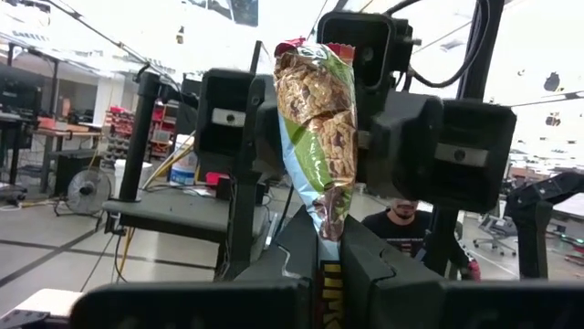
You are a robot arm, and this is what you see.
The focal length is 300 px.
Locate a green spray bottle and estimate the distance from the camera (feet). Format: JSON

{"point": null, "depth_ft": null}

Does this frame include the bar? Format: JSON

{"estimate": true}

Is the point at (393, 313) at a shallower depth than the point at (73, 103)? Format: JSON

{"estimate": true}

